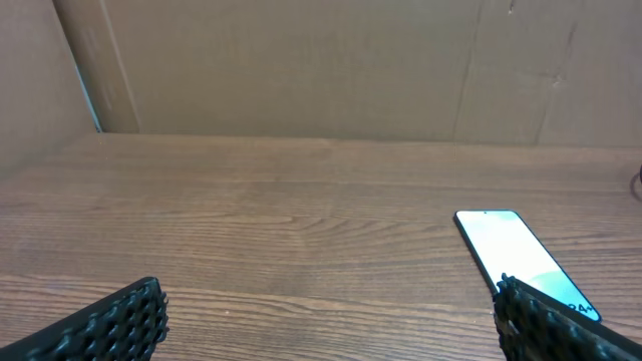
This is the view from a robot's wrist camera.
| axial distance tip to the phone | 199 mm |
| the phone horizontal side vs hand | right |
